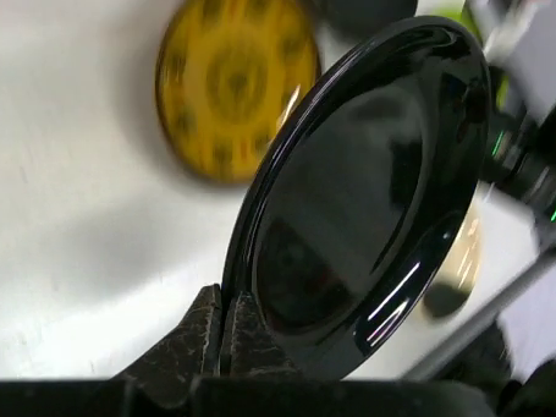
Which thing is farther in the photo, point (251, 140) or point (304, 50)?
point (304, 50)

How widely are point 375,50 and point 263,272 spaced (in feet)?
0.273

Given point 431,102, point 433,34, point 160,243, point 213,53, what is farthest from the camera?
point 213,53

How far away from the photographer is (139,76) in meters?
0.337

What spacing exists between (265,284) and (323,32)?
0.320 metres

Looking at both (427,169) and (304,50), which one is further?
(304,50)

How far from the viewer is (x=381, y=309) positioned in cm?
24.1

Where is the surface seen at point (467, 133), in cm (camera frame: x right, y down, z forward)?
(8.6, -3.4, 22.7)

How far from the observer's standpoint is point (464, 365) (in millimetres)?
523

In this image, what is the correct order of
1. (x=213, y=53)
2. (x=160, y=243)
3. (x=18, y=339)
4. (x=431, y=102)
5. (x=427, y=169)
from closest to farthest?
(x=431, y=102), (x=427, y=169), (x=18, y=339), (x=160, y=243), (x=213, y=53)

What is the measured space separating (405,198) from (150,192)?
183mm

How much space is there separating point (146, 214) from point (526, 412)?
37.0 cm

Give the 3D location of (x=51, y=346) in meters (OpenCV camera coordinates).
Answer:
(-0.143, 0.087, 0.288)

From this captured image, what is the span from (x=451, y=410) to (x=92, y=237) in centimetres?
30.7

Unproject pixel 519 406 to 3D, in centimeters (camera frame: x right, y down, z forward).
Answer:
(21.7, 17.8, 42.9)

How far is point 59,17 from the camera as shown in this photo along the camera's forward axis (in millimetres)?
307

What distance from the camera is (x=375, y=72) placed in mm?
173

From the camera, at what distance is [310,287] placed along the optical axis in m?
0.203

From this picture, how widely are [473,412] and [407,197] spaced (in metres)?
0.205

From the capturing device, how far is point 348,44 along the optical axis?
0.461 m

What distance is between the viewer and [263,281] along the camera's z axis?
179 mm

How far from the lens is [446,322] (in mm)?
525

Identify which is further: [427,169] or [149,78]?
[149,78]
